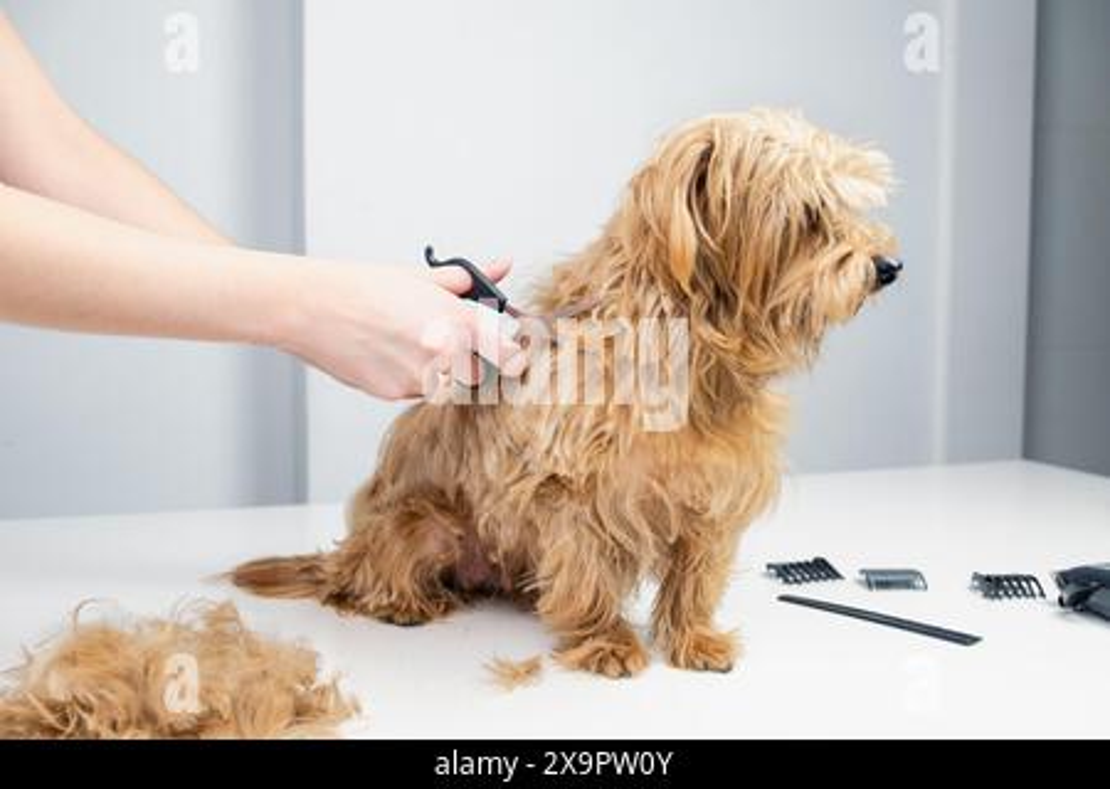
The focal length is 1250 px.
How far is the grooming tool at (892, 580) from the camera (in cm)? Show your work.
Opposite edges: (858, 579), (926, 579)
Physical size across the line of sight: about 7.1 cm
Apparent size = 926 - 858 = 68 px
Depth = focal length * physical size / apparent size = 1250 * 7.1 / 68 = 130.5 cm
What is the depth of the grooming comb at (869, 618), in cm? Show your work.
Opposite edges: (780, 594), (979, 642)
Physical size across the line of sight: about 19.2 cm
Apparent size = sqrt((979 - 780)^2 + (642 - 594)^2) = 205 px
Depth = focal length * physical size / apparent size = 1250 * 19.2 / 205 = 117.1 cm
